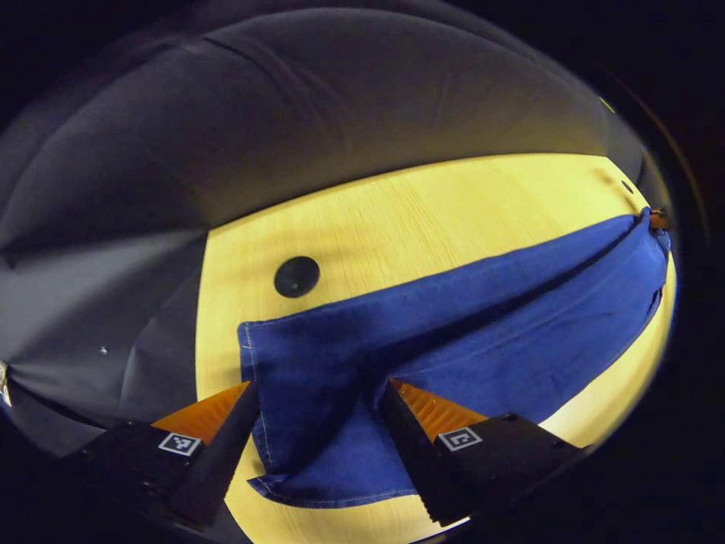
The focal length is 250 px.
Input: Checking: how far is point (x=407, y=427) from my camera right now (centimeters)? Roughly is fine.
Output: 9 cm
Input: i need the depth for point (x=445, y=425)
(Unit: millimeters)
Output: 82 mm
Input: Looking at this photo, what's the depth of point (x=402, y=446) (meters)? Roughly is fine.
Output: 0.09 m
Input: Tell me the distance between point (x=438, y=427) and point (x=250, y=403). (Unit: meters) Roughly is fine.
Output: 0.11 m
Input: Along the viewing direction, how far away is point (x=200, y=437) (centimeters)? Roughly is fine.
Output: 6 cm
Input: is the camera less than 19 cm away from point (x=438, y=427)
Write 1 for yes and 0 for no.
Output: 1
